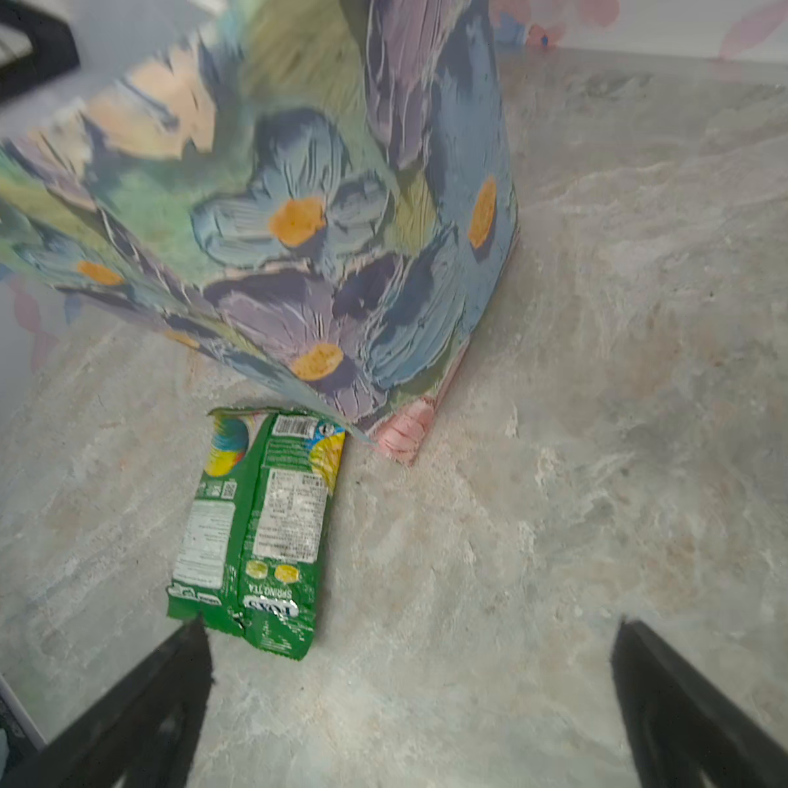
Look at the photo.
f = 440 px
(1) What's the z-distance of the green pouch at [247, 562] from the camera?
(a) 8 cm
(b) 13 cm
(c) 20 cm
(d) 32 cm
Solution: (d) 32 cm
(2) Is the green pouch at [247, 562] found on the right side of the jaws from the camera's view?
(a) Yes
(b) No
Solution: (b) No
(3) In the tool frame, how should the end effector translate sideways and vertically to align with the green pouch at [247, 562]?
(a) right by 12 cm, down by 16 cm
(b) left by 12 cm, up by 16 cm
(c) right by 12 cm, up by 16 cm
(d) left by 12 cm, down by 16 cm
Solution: (d) left by 12 cm, down by 16 cm
